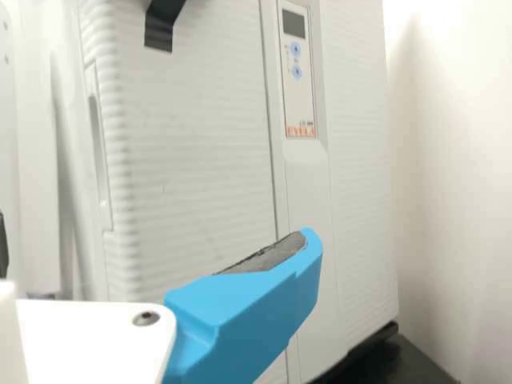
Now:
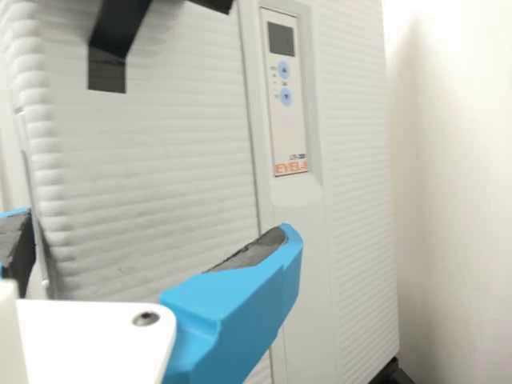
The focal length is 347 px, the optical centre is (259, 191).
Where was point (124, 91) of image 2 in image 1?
[170, 51]
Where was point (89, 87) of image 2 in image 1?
[145, 45]
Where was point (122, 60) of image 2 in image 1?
[170, 27]
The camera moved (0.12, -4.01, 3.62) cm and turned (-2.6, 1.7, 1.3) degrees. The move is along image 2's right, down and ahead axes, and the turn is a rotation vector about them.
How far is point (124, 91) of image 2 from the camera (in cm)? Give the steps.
Match in image 1: (170, 51)
Lens distortion: small
With the camera's turn undone = (170, 51) rotated by (2.6, -1.7, -1.3) degrees = (154, 33)
Shift in y = 33 - 91 = -58 px
Pixels from centre = 33 - 191 = -158 px
Depth = (focal length · move down - pixels from centre · move ahead) / shift = (347 · (-4.01) - (-158) · 3.62) / (-58) = (-1391.47 - (-571.96)) / (-58) = -819.51 / (-58) = 14.1 cm
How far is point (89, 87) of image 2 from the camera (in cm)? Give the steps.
Match in image 1: (145, 45)
Lens distortion: small
With the camera's turn undone = (145, 45) rotated by (2.6, -1.7, -1.3) degrees = (127, 27)
Shift in y = 27 - 87 = -60 px
Pixels from centre = 27 - 191 = -164 px
Depth = (focal length · move down - pixels from centre · move ahead) / shift = (347 · (-4.01) - (-164) · 3.62) / (-60) = (-1391.47 - (-593.68)) / (-60) = -797.79 / (-60) = 13.3 cm
